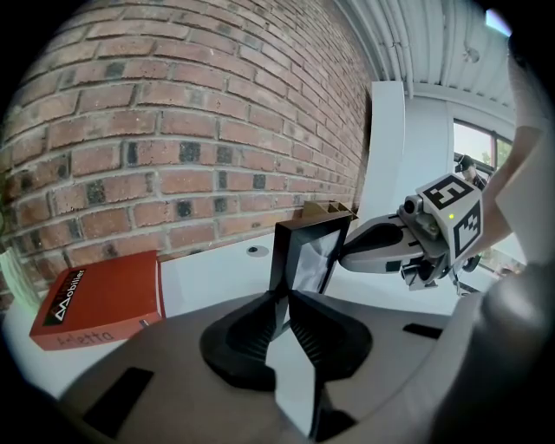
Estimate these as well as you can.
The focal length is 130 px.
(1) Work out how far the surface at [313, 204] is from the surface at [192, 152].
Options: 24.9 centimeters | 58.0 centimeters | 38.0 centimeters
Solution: 38.0 centimeters
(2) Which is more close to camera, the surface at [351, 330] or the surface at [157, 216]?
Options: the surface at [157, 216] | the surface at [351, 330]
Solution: the surface at [351, 330]
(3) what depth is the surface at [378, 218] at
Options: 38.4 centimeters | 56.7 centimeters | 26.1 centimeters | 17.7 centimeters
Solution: 17.7 centimeters
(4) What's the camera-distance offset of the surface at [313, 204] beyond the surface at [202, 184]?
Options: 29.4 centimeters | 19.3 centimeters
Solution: 19.3 centimeters
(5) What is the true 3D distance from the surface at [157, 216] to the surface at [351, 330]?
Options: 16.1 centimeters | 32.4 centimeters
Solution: 32.4 centimeters
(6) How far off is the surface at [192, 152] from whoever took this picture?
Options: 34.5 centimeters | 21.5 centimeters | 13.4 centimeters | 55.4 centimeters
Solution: 21.5 centimeters
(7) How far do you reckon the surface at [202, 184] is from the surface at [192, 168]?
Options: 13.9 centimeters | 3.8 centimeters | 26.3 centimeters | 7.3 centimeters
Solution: 3.8 centimeters
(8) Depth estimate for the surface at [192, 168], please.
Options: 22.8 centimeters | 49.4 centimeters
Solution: 22.8 centimeters
